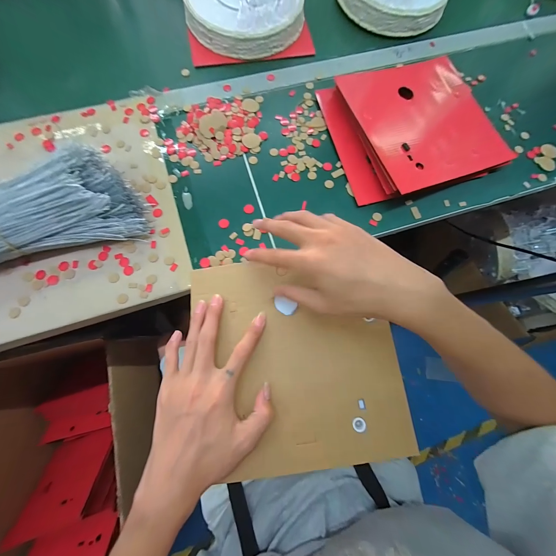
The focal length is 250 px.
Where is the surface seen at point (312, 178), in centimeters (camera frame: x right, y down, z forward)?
(5.5, -15.7, 38.9)

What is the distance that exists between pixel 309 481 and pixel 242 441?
226mm

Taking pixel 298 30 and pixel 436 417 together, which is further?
pixel 436 417

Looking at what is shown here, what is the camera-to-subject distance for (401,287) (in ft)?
0.614

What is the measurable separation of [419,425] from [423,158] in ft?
3.484

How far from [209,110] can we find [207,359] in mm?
387

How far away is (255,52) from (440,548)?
705 mm

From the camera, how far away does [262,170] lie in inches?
15.25

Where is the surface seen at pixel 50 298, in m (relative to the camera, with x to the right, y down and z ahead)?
(-0.298, 0.027, 0.323)

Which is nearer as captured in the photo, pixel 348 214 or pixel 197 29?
pixel 348 214

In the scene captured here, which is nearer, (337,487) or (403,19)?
(337,487)

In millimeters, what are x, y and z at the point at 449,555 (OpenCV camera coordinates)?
(152, 246, 219)

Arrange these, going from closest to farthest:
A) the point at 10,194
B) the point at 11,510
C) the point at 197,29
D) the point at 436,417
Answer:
1. the point at 10,194
2. the point at 197,29
3. the point at 11,510
4. the point at 436,417

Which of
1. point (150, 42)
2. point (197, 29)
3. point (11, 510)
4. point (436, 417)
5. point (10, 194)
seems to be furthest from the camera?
point (436, 417)

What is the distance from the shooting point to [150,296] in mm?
333

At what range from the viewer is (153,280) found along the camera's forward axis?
0.335m

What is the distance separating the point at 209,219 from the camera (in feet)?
1.185

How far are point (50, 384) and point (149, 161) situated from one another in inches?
28.18

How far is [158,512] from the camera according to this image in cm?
19.6

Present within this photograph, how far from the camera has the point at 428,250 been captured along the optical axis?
837mm

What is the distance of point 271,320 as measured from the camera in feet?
0.900

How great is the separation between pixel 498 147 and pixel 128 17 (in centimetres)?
72.9

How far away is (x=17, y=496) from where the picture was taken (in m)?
0.605
